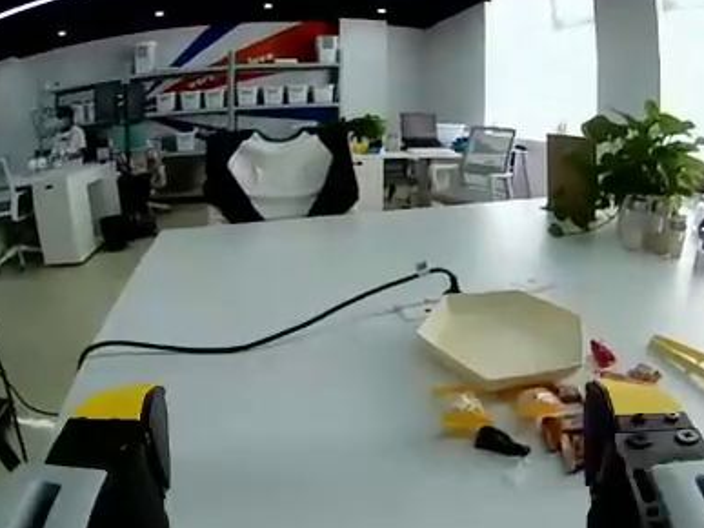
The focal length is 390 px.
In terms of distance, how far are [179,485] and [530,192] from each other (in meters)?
3.570

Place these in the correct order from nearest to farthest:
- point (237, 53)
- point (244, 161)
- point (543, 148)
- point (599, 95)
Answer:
point (244, 161) → point (599, 95) → point (543, 148) → point (237, 53)

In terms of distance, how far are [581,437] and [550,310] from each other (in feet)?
0.754

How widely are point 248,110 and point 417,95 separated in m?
2.362

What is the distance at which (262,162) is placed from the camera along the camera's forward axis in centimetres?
110.0

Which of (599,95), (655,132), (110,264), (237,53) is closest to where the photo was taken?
(655,132)

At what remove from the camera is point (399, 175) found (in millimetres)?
3992

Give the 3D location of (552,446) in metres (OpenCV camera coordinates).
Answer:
(0.173, 0.170, 0.280)

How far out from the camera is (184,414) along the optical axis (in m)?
0.343

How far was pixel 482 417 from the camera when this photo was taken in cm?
31.6

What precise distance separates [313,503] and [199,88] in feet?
16.896

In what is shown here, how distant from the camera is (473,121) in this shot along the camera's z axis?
4127 millimetres

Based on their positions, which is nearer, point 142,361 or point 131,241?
point 142,361

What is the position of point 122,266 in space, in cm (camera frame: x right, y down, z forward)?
(-178.9, 6.9, 260.5)

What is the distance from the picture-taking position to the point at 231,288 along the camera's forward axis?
63.1 cm

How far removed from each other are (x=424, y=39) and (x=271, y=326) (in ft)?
18.148

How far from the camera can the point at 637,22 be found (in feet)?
5.614

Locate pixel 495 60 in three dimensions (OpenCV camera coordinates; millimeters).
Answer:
(1554, -2183, 3524)

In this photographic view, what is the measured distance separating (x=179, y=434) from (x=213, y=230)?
727 millimetres

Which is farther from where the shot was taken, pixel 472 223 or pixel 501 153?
pixel 501 153

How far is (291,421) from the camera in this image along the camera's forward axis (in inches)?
13.65

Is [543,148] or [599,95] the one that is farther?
[543,148]

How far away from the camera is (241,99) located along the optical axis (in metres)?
4.364
